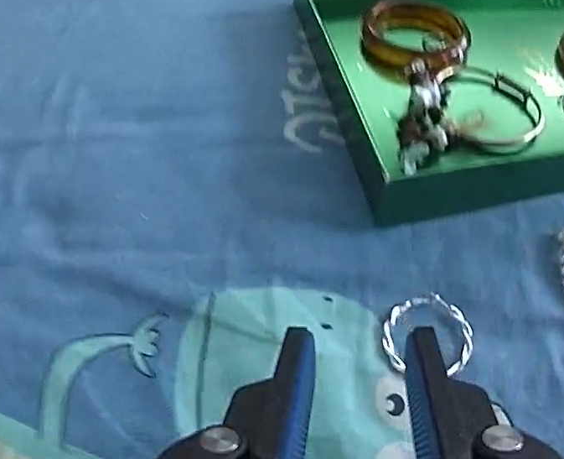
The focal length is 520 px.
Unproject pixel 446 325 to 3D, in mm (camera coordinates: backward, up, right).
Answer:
(-214, -43, 71)

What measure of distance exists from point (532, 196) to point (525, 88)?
0.278 feet

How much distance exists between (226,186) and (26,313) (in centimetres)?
12.0

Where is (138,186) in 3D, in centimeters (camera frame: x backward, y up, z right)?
(-26.3, 2.2, -7.6)

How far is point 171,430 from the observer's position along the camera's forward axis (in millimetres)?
196

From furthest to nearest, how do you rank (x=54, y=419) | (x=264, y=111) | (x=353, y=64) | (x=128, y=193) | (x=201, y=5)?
1. (x=201, y=5)
2. (x=353, y=64)
3. (x=264, y=111)
4. (x=128, y=193)
5. (x=54, y=419)

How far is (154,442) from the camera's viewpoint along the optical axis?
7.63 inches

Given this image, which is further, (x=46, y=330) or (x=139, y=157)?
(x=139, y=157)

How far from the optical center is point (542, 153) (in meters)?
0.221

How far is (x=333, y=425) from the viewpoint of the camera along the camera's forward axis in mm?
195

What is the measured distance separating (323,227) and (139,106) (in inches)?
5.56

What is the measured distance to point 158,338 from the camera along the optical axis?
0.713ft

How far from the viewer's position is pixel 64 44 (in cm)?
34.9

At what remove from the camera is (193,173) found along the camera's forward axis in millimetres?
266

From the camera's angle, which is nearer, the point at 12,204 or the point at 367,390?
the point at 367,390

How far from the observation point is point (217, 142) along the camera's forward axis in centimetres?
27.7

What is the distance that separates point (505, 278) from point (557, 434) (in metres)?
0.078

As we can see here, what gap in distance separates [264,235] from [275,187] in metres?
0.028

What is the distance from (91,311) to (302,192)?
11.8 centimetres

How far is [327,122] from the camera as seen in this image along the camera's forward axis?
0.281m

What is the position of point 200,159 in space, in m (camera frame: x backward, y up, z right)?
(-0.271, 0.036, -0.044)

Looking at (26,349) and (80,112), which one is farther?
(80,112)

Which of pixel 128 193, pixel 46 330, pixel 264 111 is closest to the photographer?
pixel 46 330
